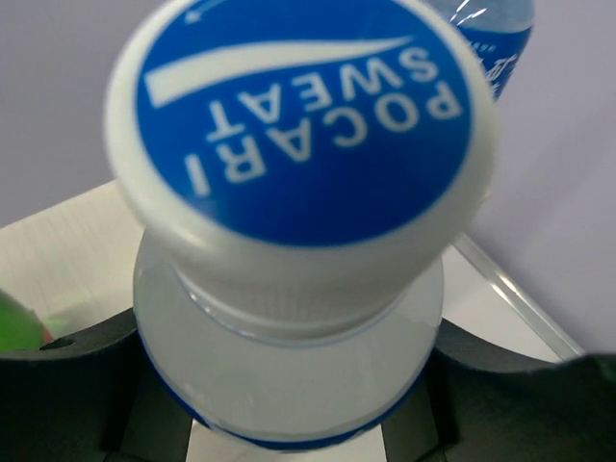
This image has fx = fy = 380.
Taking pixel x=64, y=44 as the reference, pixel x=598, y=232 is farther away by 10.0 inches.
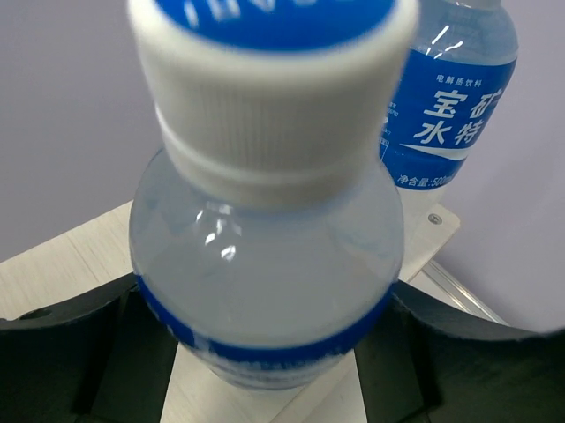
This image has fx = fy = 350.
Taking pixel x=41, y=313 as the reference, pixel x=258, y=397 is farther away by 4.8 inches.
